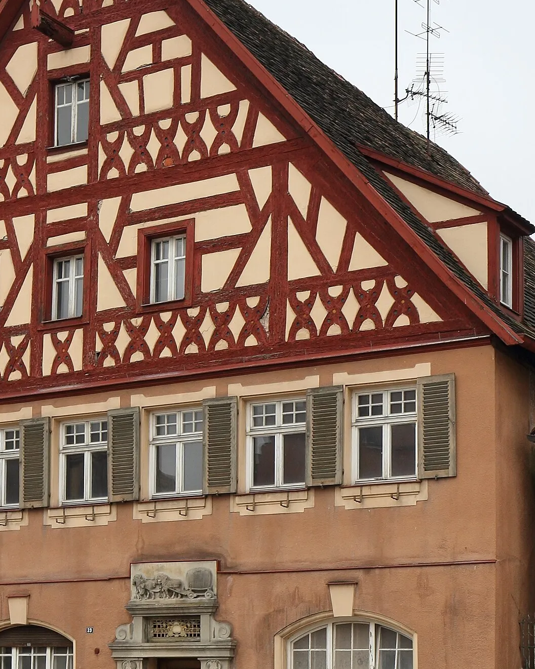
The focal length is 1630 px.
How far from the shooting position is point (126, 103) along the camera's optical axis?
79.3ft

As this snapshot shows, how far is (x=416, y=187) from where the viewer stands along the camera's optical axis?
22.9 m

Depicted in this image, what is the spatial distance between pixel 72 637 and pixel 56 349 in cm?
427

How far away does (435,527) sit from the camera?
20.4m

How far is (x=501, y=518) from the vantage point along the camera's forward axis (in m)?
20.1

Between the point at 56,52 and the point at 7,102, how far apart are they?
1145mm

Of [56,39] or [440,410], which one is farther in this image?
[56,39]

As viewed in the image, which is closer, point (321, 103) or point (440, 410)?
point (440, 410)

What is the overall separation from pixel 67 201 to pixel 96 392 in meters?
3.01

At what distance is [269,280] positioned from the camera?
876 inches

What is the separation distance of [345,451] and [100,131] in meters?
6.50

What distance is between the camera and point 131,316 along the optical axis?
23446 mm

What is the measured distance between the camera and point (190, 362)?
22722mm

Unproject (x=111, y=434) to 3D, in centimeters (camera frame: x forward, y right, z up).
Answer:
(2311, -222, -142)

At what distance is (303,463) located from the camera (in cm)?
2162

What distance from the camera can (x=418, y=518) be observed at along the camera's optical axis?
20523 mm

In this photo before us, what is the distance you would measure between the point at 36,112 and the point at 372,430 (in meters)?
7.80

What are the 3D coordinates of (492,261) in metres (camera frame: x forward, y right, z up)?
(21.76, 2.95, 0.95)

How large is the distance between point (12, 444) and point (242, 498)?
438cm

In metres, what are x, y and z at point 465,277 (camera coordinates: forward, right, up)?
(21.43, 2.57, 0.74)
